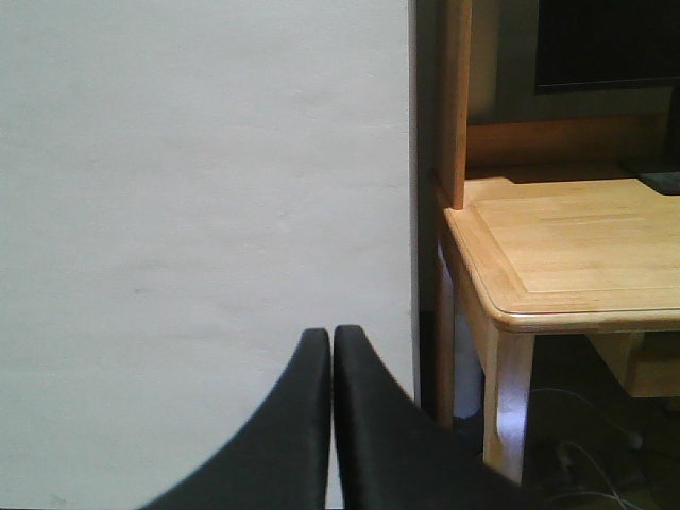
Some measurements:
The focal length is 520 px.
<question>How far back from the lens is the surface at (267, 421)? Report lengths in cm. Write numbers in words.</question>
<answer>eight centimetres</answer>
<question>In this picture, how far from the camera is the surface at (208, 132)? Report lengths in cm. Write numbers in words.</question>
<answer>seventy-seven centimetres</answer>
<question>Check whether the surface at (588, 53) lies at a greater depth than the surface at (510, 361). Return a boolean.</question>
<answer>true</answer>
<question>distance the surface at (510, 361) and the surface at (249, 35)
Report lengths in cm. Write numbers in words.</question>
<answer>fifty-three centimetres</answer>
<question>Estimate depth: the surface at (154, 459). Report lengths in cm. Write numbers in words.</question>
<answer>one hundred two centimetres</answer>
